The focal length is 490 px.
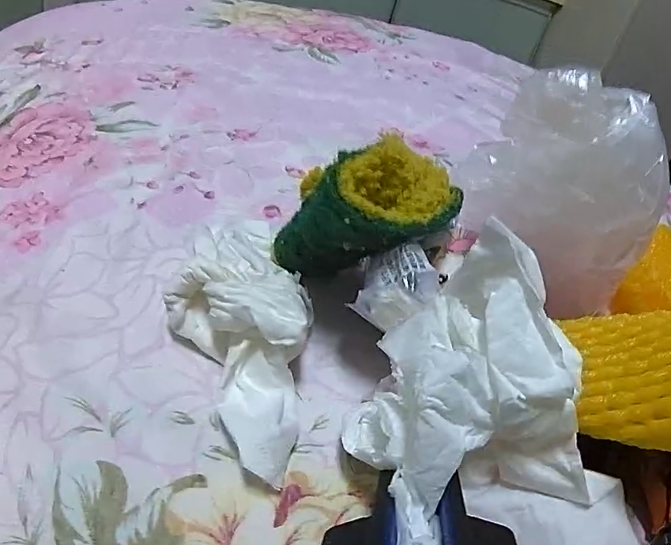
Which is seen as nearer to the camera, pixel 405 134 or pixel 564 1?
pixel 405 134

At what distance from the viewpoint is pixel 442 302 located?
12.3cm

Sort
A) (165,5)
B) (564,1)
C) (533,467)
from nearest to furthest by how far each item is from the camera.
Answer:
(533,467), (165,5), (564,1)

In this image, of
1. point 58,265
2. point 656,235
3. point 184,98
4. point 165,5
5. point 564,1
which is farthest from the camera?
point 564,1

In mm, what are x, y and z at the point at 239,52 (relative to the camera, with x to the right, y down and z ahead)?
(-76, -169, 340)

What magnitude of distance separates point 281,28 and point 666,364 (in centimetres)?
40.4

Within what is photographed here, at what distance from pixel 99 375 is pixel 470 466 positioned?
4.25 inches

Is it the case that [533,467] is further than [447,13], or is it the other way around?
[447,13]

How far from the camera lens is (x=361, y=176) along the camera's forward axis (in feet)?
0.426

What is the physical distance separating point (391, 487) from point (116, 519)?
2.70 inches

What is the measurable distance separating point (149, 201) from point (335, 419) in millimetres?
124

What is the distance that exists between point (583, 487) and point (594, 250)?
8.0 cm

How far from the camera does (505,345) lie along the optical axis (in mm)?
108

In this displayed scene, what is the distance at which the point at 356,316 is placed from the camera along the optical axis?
6.56 inches

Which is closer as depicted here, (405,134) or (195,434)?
(195,434)

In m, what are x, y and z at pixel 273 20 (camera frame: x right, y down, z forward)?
(-0.065, -0.236, 0.410)

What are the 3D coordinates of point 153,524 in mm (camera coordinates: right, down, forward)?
(-46, 57, 100)

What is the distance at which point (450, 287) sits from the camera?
12.6 cm

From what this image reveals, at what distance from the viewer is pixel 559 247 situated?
0.153 m

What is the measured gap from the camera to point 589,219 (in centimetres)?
14.2

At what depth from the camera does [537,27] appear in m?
1.025

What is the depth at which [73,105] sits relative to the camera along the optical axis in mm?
251
